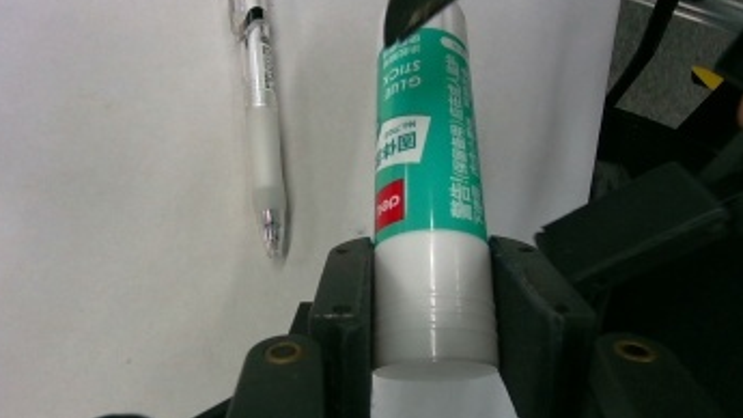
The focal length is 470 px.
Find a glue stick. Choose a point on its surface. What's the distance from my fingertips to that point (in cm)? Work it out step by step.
Where the fingertips would meet: at (431, 274), depth ≈ 11.4 cm
Glue stick: at (427, 160), depth ≈ 8.8 cm
Forward = object depth − fingertip depth = 8.8 − 11.4 = -2.6 cm
Right of the fingertips ≈ -0.3 cm
Down from the fingertips ≈ -2.3 cm
Distance = √(forward² + right² + down²) = √((-2.6)² + (-0.3)² + (-2.3)²) = 3.5 cm
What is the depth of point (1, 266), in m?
0.15
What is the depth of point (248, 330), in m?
0.16
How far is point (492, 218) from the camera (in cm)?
18.1
